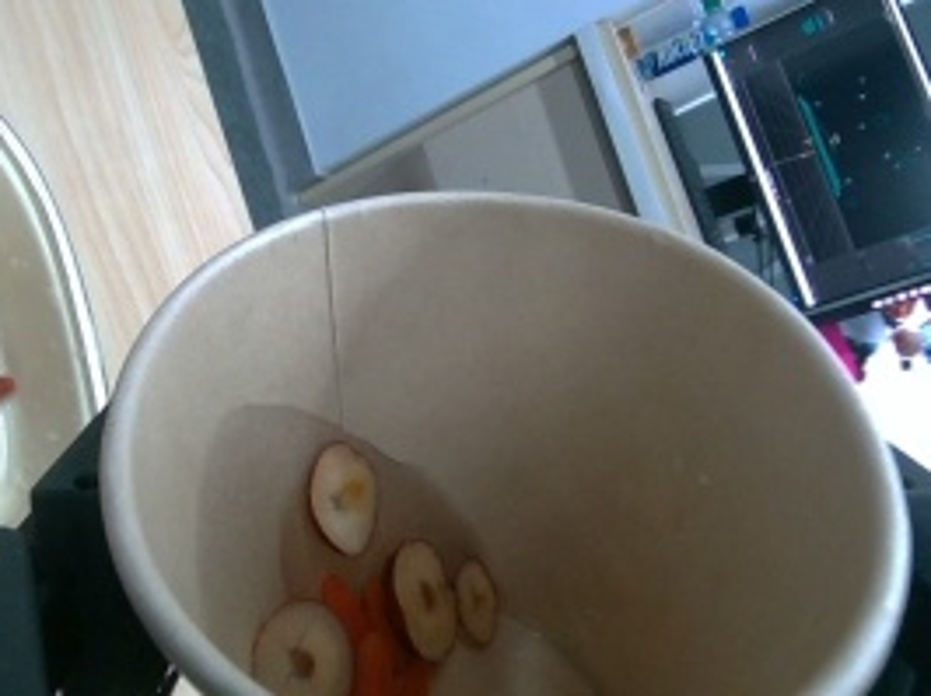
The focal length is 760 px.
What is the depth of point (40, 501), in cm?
7.1
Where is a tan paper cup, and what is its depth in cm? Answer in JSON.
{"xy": [589, 396], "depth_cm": 11.1}
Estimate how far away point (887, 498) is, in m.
0.067
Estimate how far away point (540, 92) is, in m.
1.412
